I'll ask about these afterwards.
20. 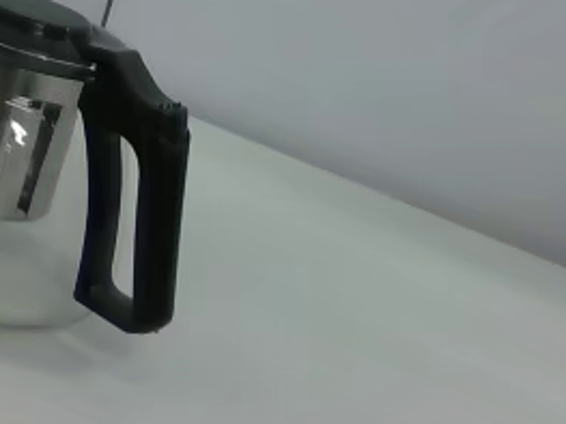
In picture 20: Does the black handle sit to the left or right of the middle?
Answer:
left
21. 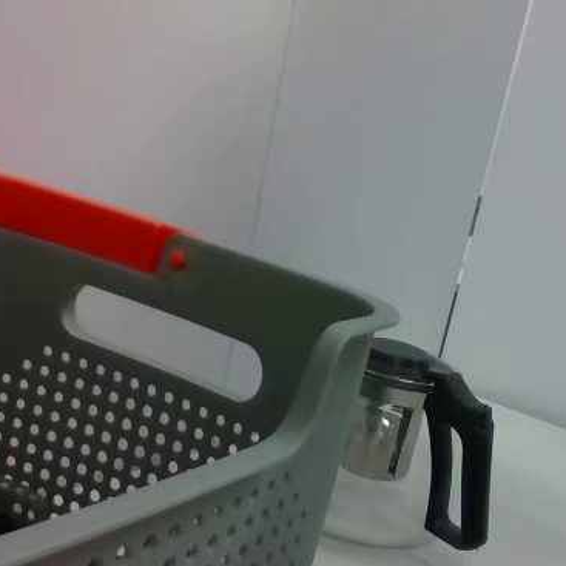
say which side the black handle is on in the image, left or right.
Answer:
right
